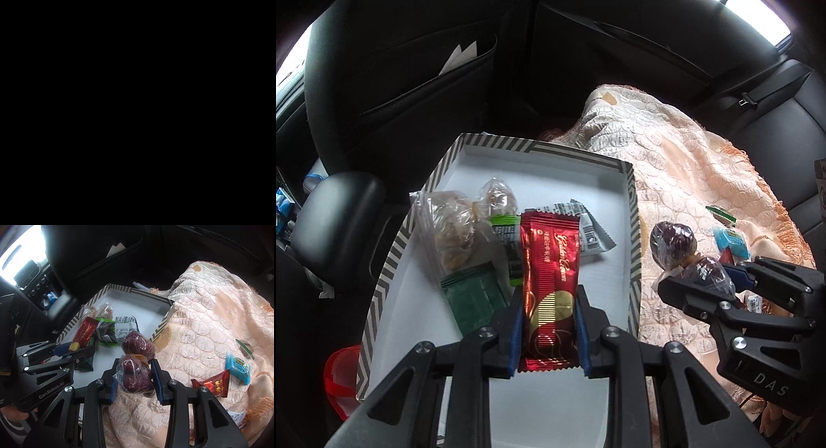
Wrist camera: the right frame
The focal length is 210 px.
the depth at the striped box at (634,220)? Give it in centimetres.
20.8 centimetres, roughly.

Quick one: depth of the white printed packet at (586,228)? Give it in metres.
I'd say 0.202 metres.

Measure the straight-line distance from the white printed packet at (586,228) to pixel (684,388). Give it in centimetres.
Somewhere around 16.8 centimetres.

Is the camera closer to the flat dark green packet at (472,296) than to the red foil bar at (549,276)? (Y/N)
N

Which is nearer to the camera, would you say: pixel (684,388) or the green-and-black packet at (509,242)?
It looks like pixel (684,388) is nearer.

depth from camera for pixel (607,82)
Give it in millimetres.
506 millimetres.

